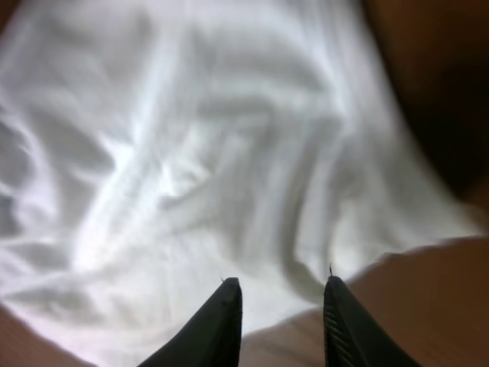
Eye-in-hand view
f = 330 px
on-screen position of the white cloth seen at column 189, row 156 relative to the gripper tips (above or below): above
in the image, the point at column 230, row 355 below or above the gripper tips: below
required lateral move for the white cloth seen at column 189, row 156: left
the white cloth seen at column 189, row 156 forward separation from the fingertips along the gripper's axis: 4 in
